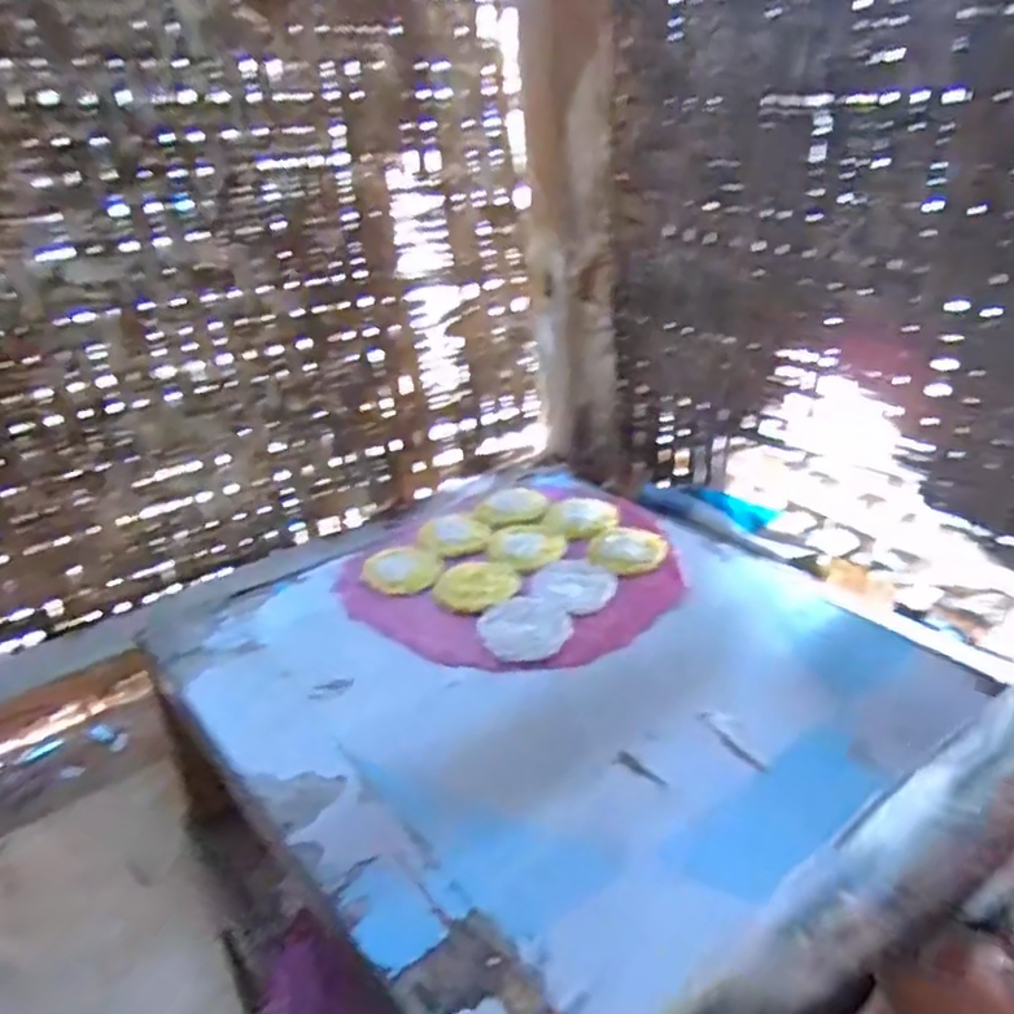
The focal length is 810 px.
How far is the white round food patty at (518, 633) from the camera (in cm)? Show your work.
Endpoints: (476, 629), (573, 629)
Physical size ~ 8.9 cm
Apparent size = 573 - 476 = 97 px
Depth = focal length * physical size / apparent size = 810 * 8.9 / 97 = 74.3 cm
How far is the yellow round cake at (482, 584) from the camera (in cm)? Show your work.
Endpoints: (438, 604), (510, 567)
Physical size ~ 8.0 cm
Apparent size = sqrt((510 - 438)**2 + (604 - 567)**2) = 81 px
Depth = focal length * physical size / apparent size = 810 * 8.0 / 81 = 80.0 cm
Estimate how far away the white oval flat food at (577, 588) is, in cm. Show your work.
Endpoints: (536, 572), (606, 605)
Physical size ~ 7.6 cm
Apparent size = sqrt((606 - 536)**2 + (605 - 572)**2) = 77 px
Depth = focal length * physical size / apparent size = 810 * 7.6 / 77 = 79.9 cm
